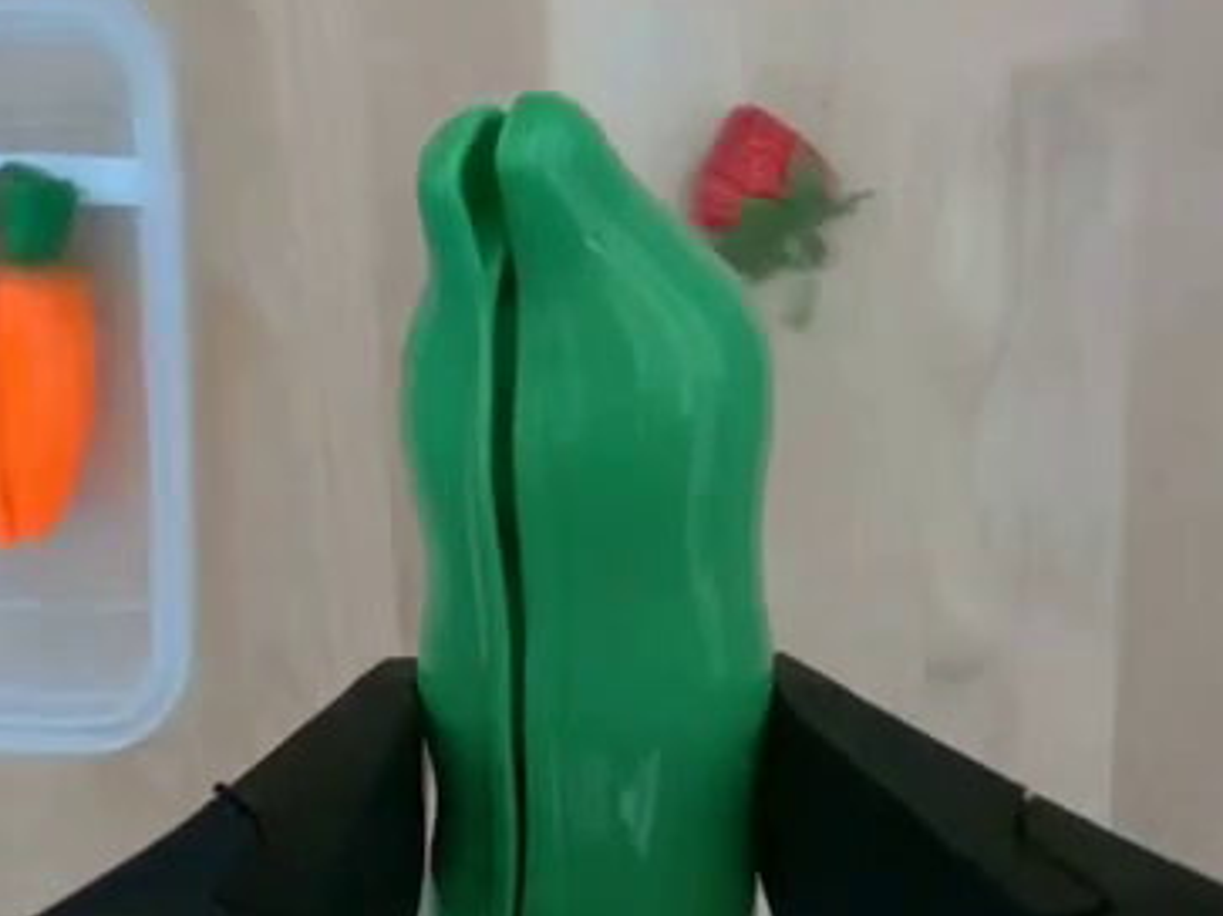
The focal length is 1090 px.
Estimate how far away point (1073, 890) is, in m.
0.060
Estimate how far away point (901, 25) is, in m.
0.269
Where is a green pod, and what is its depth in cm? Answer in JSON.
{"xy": [587, 362], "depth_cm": 8.6}
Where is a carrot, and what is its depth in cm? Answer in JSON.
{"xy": [11, 294], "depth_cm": 26.1}
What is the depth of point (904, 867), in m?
0.071
